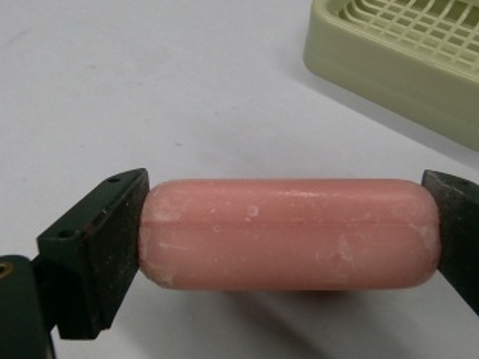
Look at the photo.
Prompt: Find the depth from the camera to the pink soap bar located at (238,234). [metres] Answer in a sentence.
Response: The camera is separated from the pink soap bar located at (238,234) by 0.079 m.

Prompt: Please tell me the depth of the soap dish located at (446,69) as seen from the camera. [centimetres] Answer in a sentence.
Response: The camera is separated from the soap dish located at (446,69) by 14.1 cm.

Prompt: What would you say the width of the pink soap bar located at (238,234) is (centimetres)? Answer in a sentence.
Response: The physical width of the pink soap bar located at (238,234) comes out to 2.6 cm.

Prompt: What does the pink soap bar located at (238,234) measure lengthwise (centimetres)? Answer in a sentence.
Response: A ruler laid along the pink soap bar located at (238,234) would read about 7.3 cm.

